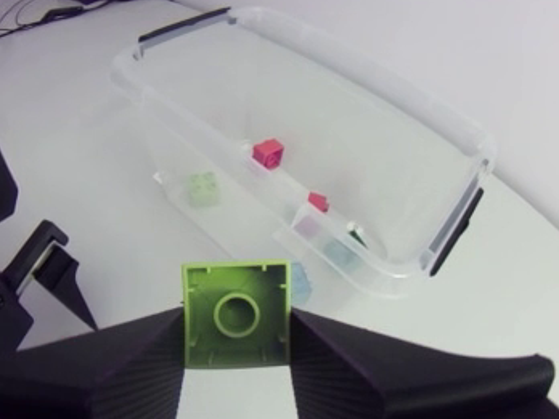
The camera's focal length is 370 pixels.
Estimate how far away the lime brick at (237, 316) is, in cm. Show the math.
Physical size ≈ 2.9 cm
Endpoints: (235, 263), (239, 366)
Size in pixels = √((239 − 235)² + (366 − 263)²) = 103 px
Depth = focal length × physical size ÷ size in pixels = 370 × 2.9 ÷ 103 = 10.4 cm
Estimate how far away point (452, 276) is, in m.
0.37
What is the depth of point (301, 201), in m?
0.19
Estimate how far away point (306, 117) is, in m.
0.38
